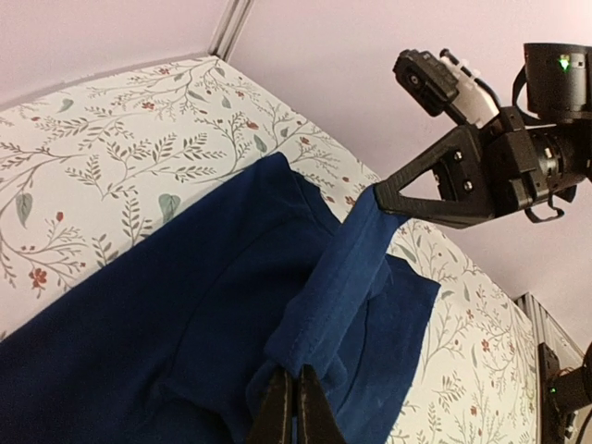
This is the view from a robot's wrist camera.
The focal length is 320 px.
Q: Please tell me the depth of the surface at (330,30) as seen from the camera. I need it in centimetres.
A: 42.0 cm.
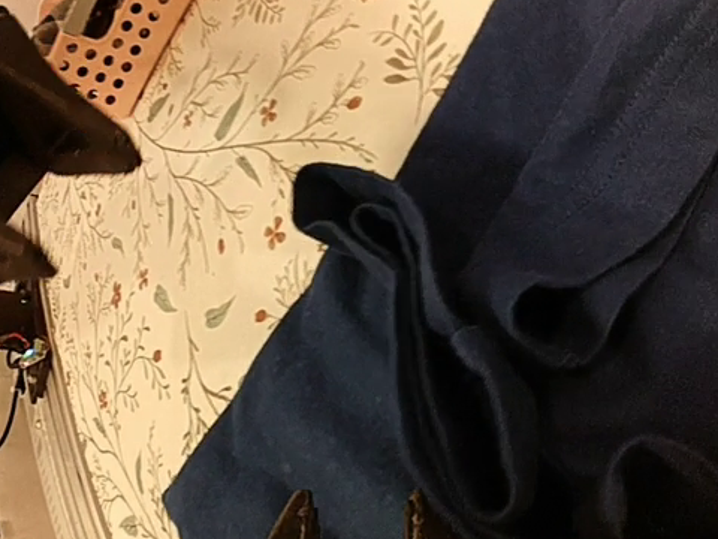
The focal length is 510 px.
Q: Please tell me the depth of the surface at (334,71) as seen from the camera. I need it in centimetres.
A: 20.7 cm.
